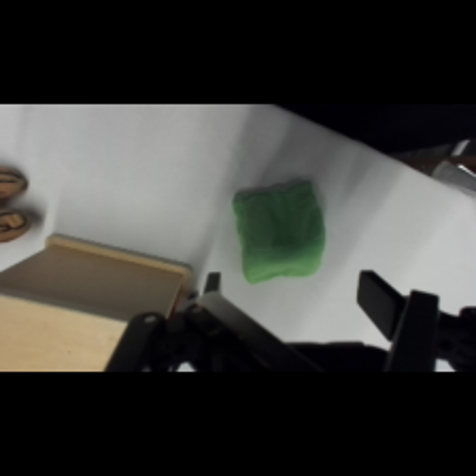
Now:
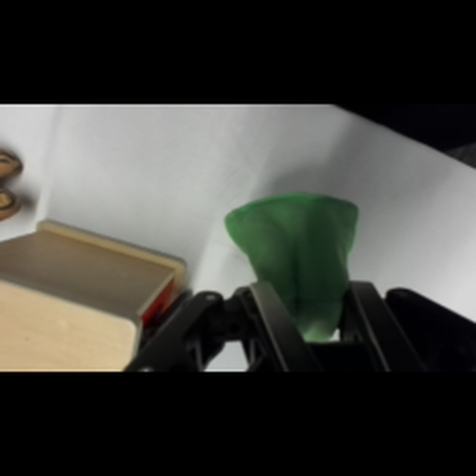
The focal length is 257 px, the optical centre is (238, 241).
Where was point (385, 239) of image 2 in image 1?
[364, 239]
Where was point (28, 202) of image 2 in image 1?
[36, 219]
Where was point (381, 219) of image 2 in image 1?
[361, 223]
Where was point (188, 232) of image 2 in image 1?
[193, 240]
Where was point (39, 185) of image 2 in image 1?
[45, 202]
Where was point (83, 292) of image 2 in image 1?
[115, 306]
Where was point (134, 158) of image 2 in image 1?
[140, 174]
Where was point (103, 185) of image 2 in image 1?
[110, 200]
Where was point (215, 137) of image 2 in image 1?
[216, 154]
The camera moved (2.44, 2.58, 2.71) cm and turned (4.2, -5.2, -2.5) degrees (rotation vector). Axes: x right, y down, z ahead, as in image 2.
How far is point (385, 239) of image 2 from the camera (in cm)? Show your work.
Same point in image 1: (364, 239)
Lens distortion: small
Corrected for the turn = (364, 239) rotated by (-4.2, 5.2, 2.5) degrees = (394, 265)
Shift in y = 265 − 239 = 26 px
Pixels from centre = 265 − 241 = 24 px
Depth = (focal length × move down − pixels from centre × move ahead) ÷ shift = (257 × 2.58 − 24 × 2.71) ÷ 26 = (663.06 − 65.04) ÷ 26 = 598.02 ÷ 26 = 23.0 cm
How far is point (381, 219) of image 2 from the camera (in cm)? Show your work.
Same point in image 1: (361, 223)
Lens distortion: small
Corrected for the turn = (361, 223) rotated by (-4.2, 5.2, 2.5) degrees = (391, 248)
Shift in y = 248 − 219 = 29 px
Pixels from centre = 248 − 241 = 7 px
Depth = (focal length × move down − pixels from centre × move ahead) ÷ shift = (257 × 2.58 − 7 × 2.71) ÷ 29 = (663.06 − 18.97) ÷ 29 = 644.09 ÷ 29 = 22.2 cm
